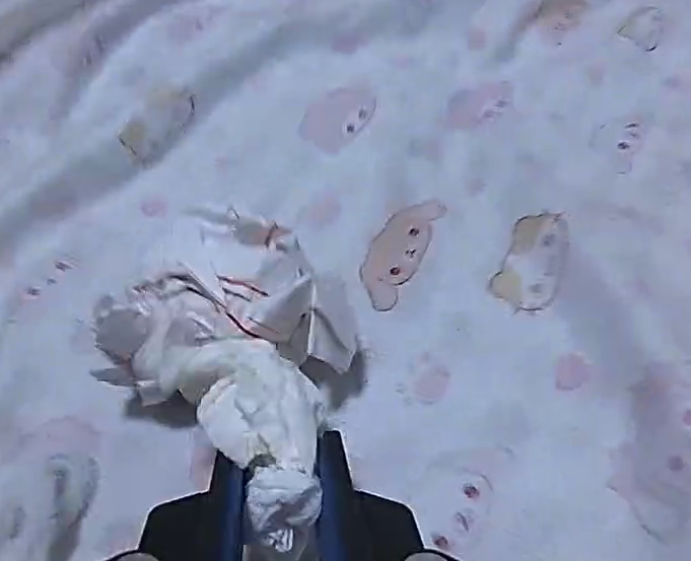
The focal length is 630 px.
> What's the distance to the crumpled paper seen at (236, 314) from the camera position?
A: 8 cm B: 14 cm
B
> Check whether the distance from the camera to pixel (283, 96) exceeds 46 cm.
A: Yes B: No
B
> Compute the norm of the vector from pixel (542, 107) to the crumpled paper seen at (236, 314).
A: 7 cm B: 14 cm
B
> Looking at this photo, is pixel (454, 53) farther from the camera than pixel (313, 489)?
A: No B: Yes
B
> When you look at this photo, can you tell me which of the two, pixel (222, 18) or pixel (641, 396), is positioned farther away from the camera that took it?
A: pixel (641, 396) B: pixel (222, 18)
B
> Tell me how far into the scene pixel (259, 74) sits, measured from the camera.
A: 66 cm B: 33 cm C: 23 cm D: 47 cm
C
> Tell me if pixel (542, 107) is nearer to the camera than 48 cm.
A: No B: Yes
B
